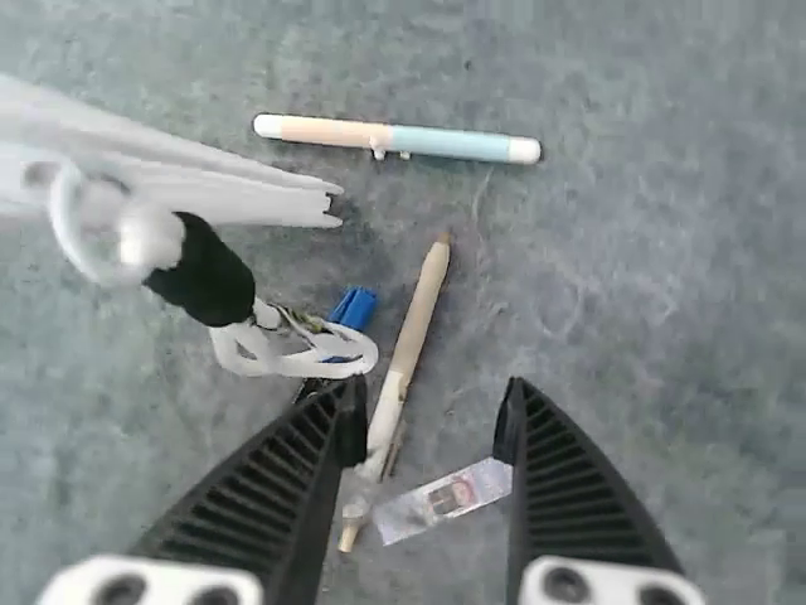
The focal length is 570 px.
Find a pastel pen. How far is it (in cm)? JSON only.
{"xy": [397, 140], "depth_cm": 27.8}
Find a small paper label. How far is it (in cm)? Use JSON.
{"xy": [435, 498], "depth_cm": 24.0}
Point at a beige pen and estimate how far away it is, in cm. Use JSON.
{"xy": [412, 330], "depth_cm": 25.3}
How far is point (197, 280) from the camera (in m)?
0.164
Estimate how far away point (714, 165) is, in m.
0.260
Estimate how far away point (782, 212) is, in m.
0.250
